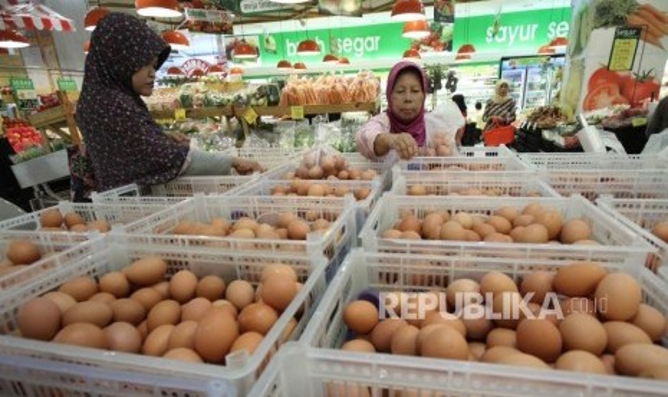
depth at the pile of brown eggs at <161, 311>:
30.8 in
